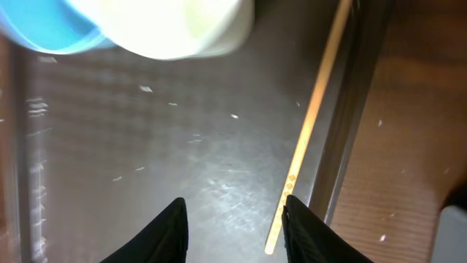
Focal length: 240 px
(1) How far to the left or right of where the gripper is pointing is the light-blue bowl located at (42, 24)? (Unit: cm) Just the number. Positive means right.
Solution: -14.3
(2) What's the z-distance of the light-blue bowl from the camera? (Unit: cm) Just the number.
Solution: 17.6
